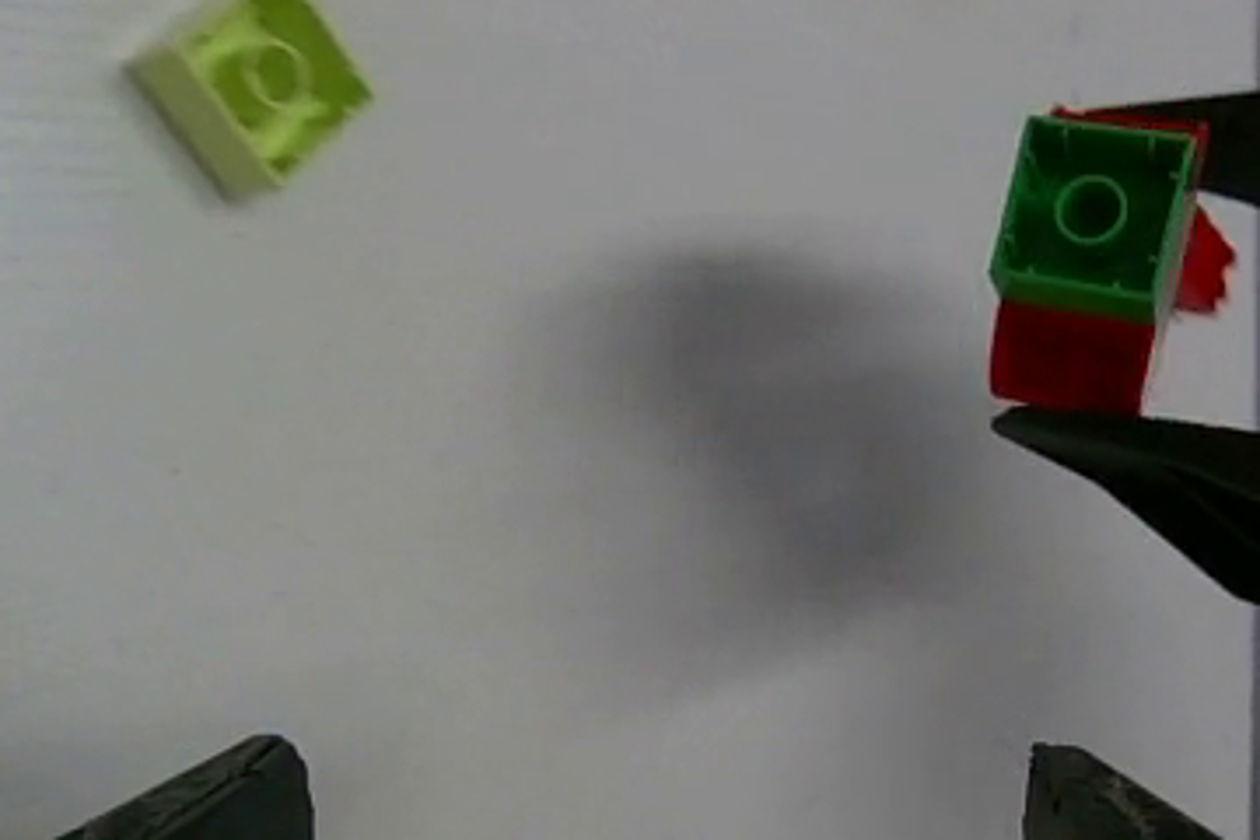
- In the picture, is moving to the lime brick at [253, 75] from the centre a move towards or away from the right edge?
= away from
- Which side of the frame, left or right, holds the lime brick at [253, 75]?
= left
